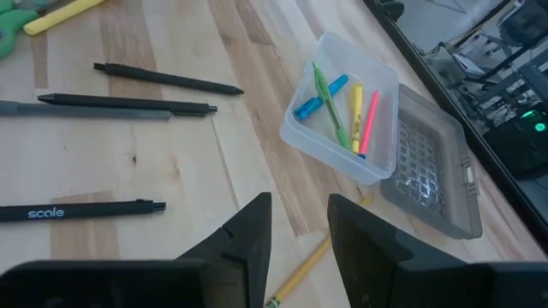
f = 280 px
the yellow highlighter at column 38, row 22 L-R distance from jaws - Left by 22.5 cm
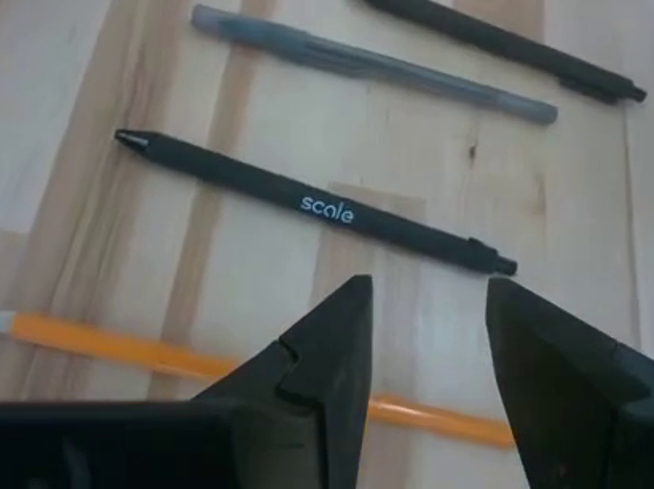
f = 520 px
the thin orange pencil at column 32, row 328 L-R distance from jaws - Left by 10.9 cm
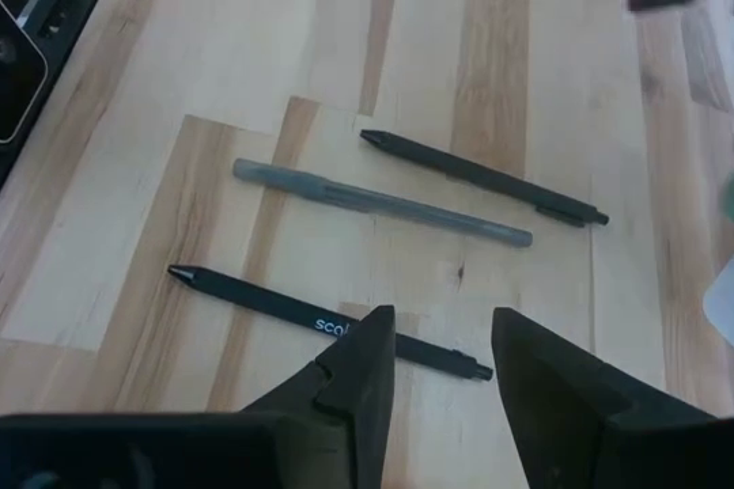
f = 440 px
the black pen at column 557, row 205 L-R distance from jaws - Right by 7.3 cm
